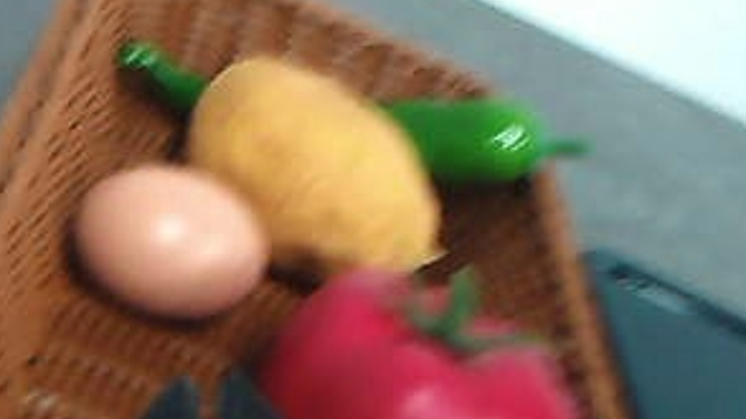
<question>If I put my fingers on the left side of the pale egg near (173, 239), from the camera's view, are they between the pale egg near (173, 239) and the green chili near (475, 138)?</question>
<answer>no</answer>
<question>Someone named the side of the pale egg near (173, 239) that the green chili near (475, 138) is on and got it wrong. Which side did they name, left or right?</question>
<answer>left</answer>
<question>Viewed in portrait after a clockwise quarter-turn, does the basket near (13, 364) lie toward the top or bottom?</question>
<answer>top</answer>
